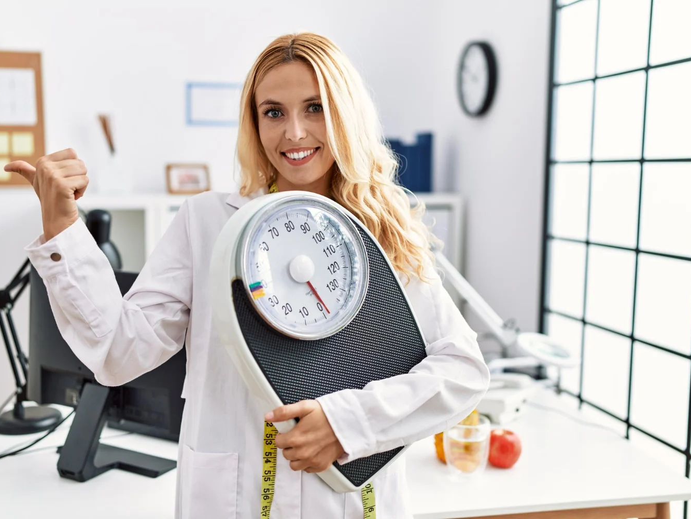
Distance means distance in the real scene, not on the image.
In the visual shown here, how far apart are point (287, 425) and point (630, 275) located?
5.19 feet

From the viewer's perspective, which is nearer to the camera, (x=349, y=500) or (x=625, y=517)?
(x=349, y=500)

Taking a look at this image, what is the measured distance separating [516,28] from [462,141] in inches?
24.2

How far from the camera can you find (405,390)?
3.08ft

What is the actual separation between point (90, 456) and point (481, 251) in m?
1.95

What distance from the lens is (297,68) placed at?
3.54 ft

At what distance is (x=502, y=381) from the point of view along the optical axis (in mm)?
1940

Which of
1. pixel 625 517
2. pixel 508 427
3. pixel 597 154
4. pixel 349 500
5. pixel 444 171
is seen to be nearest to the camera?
pixel 349 500

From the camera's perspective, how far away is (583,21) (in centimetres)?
226

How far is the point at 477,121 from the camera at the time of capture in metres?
2.89

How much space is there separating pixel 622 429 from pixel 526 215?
0.88 m

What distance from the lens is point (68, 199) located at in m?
0.89

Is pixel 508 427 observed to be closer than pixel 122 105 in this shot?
Yes

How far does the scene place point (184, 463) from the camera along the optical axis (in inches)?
42.3

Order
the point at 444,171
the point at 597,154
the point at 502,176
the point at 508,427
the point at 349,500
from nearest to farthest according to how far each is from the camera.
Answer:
1. the point at 349,500
2. the point at 508,427
3. the point at 597,154
4. the point at 502,176
5. the point at 444,171

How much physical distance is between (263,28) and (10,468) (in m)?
2.23

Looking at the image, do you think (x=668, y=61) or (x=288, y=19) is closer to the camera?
(x=668, y=61)

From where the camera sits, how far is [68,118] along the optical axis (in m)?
2.86

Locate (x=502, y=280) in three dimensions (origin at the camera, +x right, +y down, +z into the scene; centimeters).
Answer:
(67, 9, 276)

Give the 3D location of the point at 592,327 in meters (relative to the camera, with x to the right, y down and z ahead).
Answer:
(0.86, 0.24, 2.25)

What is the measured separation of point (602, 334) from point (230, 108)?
192cm

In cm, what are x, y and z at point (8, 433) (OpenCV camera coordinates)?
(-93, 48, 178)

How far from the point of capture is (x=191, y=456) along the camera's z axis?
41.2 inches
